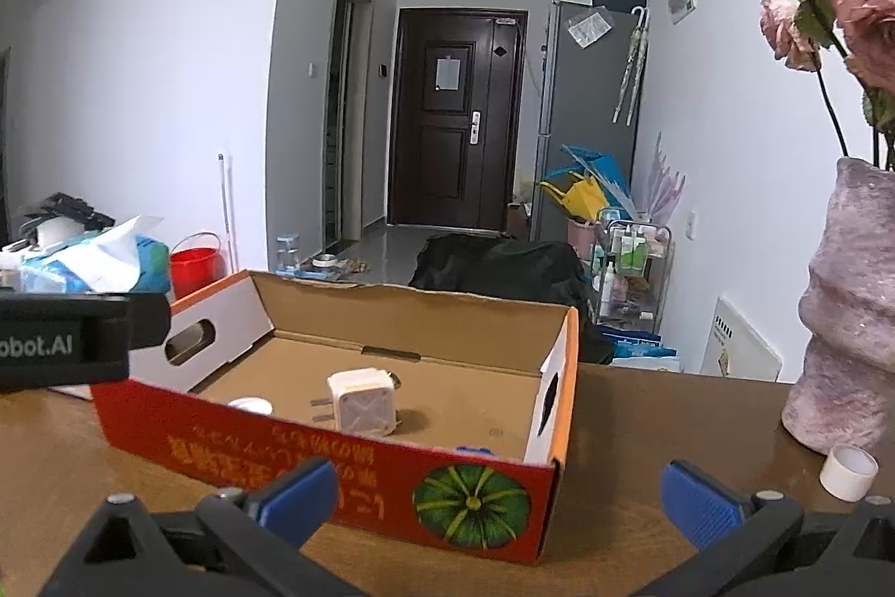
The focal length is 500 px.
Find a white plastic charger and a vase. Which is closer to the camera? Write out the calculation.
White plastic charger: at (362, 403), depth ~ 32.6 cm
Vase: at (877, 311), depth ~ 29.1 cm
Depths: 29.1 < 32.6
Answer: vase
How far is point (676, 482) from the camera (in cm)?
12.5
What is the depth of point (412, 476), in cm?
23.3
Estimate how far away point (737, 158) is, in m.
1.227
